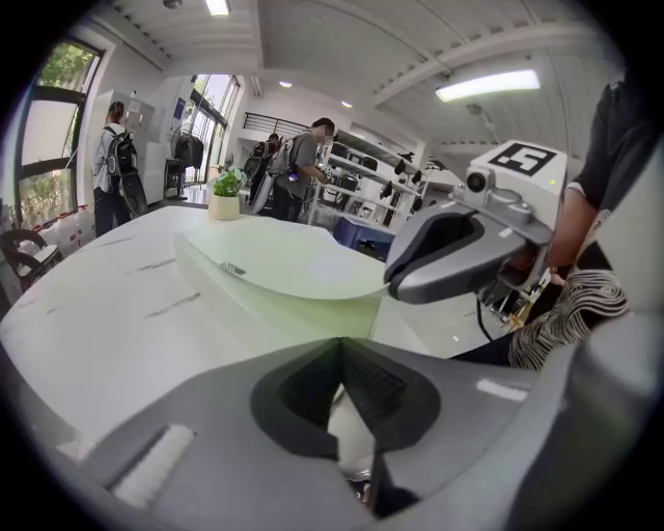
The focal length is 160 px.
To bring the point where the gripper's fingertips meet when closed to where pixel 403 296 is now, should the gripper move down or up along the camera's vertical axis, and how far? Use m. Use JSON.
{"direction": "up", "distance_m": 0.032}

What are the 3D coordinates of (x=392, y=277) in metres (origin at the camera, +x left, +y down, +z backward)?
(-0.041, 0.010, -0.107)

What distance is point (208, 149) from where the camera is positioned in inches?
148.49

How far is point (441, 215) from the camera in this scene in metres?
0.121

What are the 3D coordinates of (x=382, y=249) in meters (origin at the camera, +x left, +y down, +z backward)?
(-0.707, -0.204, -2.263)

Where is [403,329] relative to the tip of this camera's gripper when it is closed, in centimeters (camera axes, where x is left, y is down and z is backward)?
(-10.3, 5.5, -12.2)

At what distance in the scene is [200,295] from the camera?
0.566ft

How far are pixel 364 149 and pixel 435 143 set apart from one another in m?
1.871

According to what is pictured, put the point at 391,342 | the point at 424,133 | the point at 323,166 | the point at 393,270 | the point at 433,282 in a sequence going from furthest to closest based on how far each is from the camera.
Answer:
1. the point at 424,133
2. the point at 323,166
3. the point at 391,342
4. the point at 393,270
5. the point at 433,282

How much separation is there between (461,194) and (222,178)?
23.21 inches

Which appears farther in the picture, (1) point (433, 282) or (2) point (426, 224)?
(2) point (426, 224)

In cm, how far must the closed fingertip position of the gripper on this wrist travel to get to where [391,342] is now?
13.1

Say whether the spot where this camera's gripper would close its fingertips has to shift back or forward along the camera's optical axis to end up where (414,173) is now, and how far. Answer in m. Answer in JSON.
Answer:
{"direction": "forward", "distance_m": 2.406}

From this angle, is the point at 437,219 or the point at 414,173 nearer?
the point at 437,219

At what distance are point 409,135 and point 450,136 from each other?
872 mm

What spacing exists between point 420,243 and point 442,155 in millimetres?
4472

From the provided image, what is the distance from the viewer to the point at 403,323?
24.8 cm

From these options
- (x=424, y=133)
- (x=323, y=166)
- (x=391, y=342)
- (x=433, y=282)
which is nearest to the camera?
(x=433, y=282)

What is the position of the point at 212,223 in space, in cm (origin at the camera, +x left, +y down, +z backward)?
(38.6, -12.5, -40.9)

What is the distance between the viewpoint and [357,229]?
1750 mm

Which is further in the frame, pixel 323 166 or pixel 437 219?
pixel 323 166

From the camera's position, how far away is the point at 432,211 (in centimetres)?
13.0

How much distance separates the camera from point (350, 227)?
6.121 feet

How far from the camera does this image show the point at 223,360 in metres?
0.116

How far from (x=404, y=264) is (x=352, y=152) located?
2.656 meters

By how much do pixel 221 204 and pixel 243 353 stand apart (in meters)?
0.500

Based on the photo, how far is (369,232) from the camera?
180.5 centimetres
